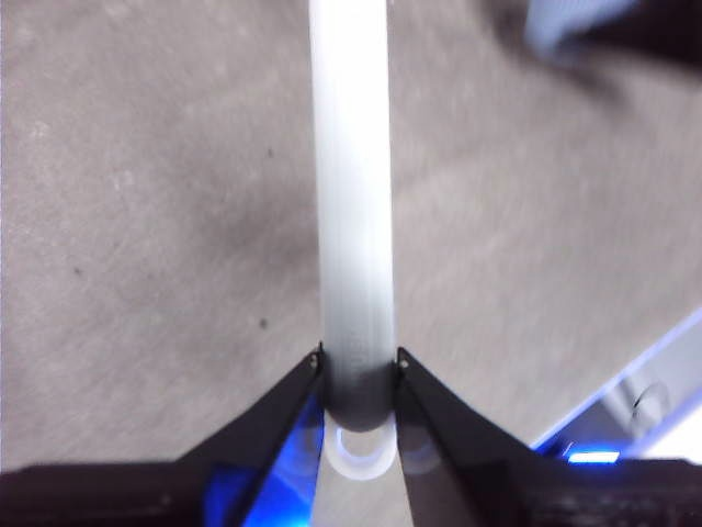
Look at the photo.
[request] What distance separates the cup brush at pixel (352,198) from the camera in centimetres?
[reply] 11.2cm or so.
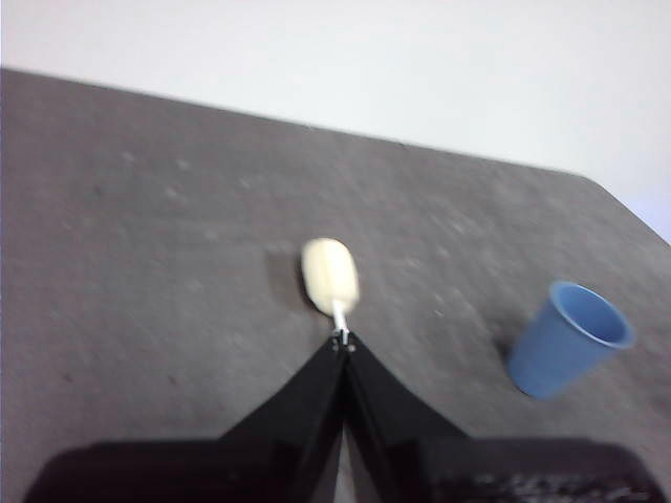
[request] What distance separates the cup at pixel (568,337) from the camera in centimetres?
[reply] 43.5cm or so.
